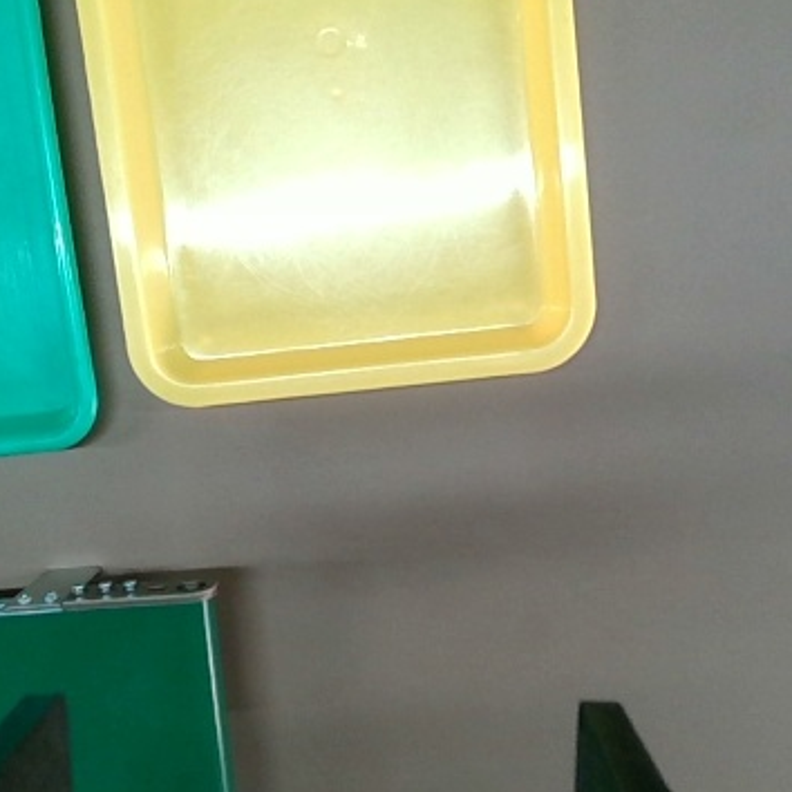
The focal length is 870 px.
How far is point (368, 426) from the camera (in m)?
0.522
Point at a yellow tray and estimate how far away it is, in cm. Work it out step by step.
Location: (330, 50)
Edge pixels: (100, 138), (577, 102)
Size in the image = √((577 − 100)² + (138 − 102)²) = 478 px
Physical size ≈ 26.2 cm
Depth = focal length × physical size ÷ size in the image = 870 × 26.2 ÷ 478 = 47.7 cm
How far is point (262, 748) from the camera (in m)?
0.552
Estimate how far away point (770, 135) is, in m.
0.494
